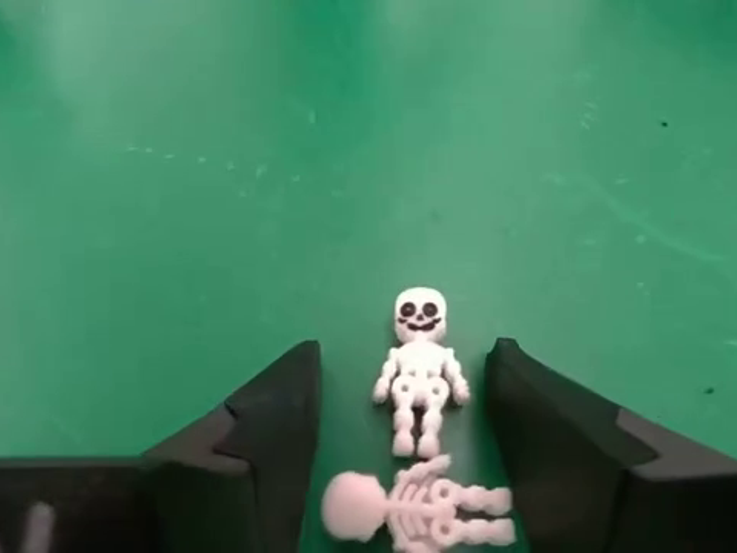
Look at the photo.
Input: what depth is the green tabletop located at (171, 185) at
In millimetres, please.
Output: approximately 129 mm
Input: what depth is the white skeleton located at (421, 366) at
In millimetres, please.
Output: approximately 104 mm
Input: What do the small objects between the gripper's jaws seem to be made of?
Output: Molded plastic or rubber
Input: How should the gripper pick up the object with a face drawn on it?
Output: Close the jaws gently around its body from both sides, without squeezing hard on its thin limbs.
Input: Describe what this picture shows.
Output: Two small toy skeletons, one white and one pinkish, lie on a scuffed green surface between the dark jaws of a gripper.
